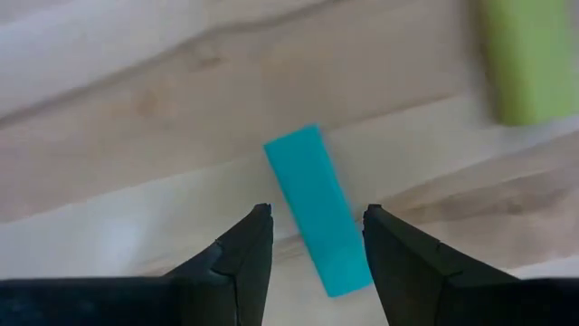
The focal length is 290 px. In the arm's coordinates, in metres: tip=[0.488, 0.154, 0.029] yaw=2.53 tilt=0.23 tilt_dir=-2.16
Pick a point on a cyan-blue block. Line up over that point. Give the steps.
Cyan-blue block: pixel (298, 157)
Where the gripper would land: (315, 204)
Error right in the picture ≈ -0.008 m
Error up in the picture ≈ 0.021 m
Picture right, in the arm's axes = (cos(yaw), sin(yaw)) = (cos(2.53), sin(2.53)) = (-0.819, 0.574)
Picture up, in the arm's axes = (-sin(yaw), cos(yaw)) = (-0.574, -0.819)
Move = error right * picture right + error up * picture up = -0.008 * (-0.819, 0.574) + 0.021 * (-0.574, -0.819) = (-0.006, -0.022) m
Target = tip + move = (0.488, 0.154) + (-0.006, -0.022) = (0.482, 0.132) m
Distance to move = sqrt((-0.006)^2 + (-0.022)^2) = 0.023 m
Lined up before the move (within 0.02 m)? 0.023 >= 0.02, so no
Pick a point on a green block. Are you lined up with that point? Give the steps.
Green block: pixel (529, 44)
Where the gripper would land: (315, 204)
Error right in the picture ≈ 0.083 m
Error up in the picture ≈ 0.065 m
Picture right, in the arm's axes = (cos(yaw), sin(yaw)) = (cos(2.53), sin(2.53)) = (-0.819, 0.574)
Picture up, in the arm's axes = (-sin(yaw), cos(yaw)) = (-0.574, -0.819)
Move = error right * picture right + error up * picture up = 0.083 * (-0.819, 0.574) + 0.065 * (-0.574, -0.819) = (-0.105, -0.006) m
Target = tip + move = (0.488, 0.154) + (-0.105, -0.006) = (0.383, 0.148) m
Distance to move = sqrt((-0.105)^2 + (-0.006)^2) = 0.105 m
Lined up (within 0.02 m)? 0.105 >= 0.02, so no
